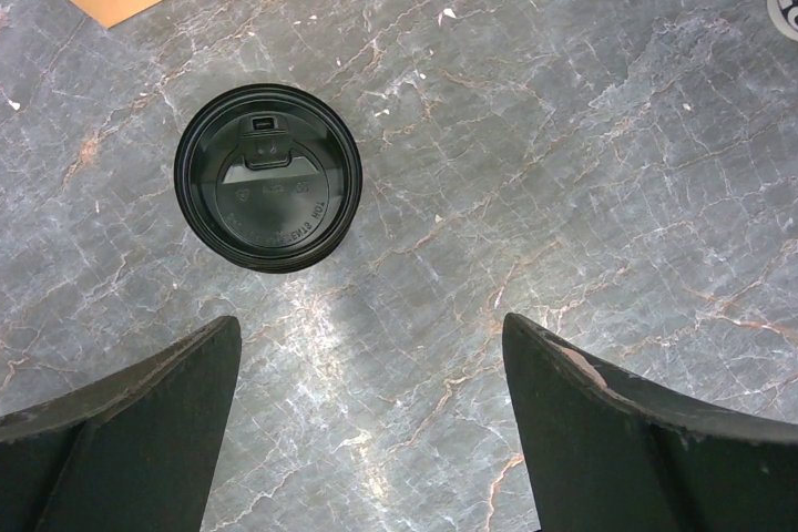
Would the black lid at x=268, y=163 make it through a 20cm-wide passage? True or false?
True.
